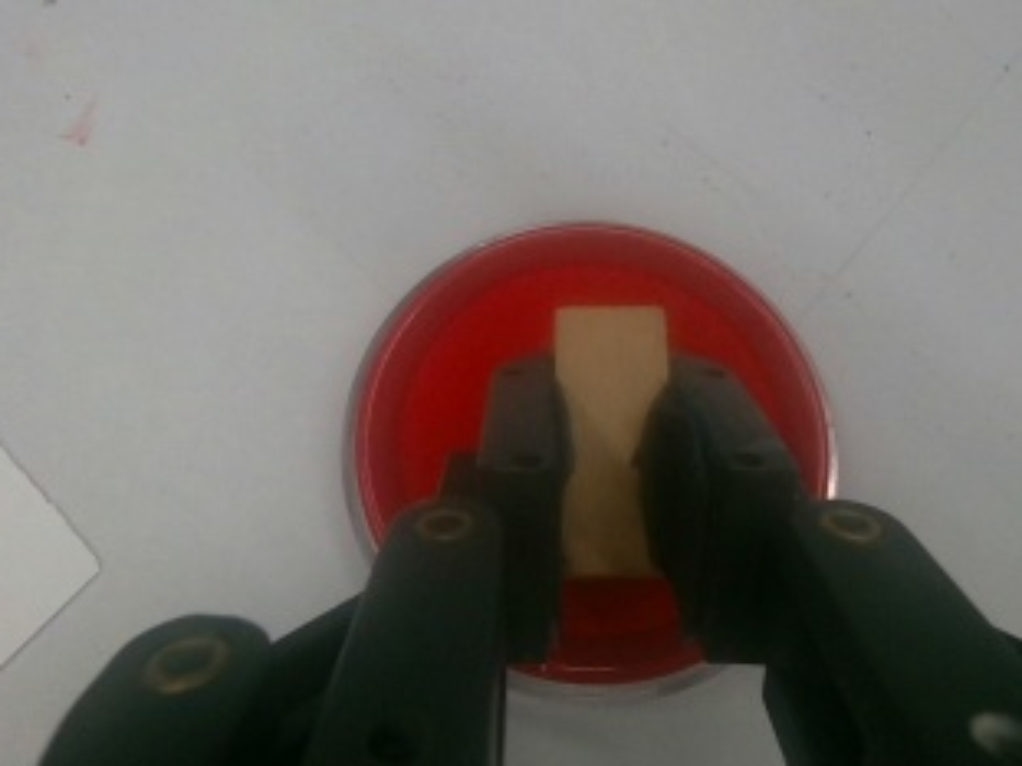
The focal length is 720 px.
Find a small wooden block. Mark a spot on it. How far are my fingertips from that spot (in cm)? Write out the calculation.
Where the fingertips would meet: at (604, 435), depth: about 11.2 cm
Small wooden block: at (609, 336), depth: about 9.5 cm
Ahead = object depth - fingertip depth = 9.5 - 11.2 = -1.7 cm
Right of the fingertips: about -0.1 cm
Down from the fingertips: about -1.4 cm
Straight-line distance = sqrt(ahead^2 + right^2 + down^2) = sqrt((-1.7)^2 + (-0.1)^2 + (-1.4)^2) = 2.2 cm
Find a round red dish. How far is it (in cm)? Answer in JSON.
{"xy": [474, 320], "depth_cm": 12.2}
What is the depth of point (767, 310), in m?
0.121
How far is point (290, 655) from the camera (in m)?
0.064
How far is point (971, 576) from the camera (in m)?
0.123
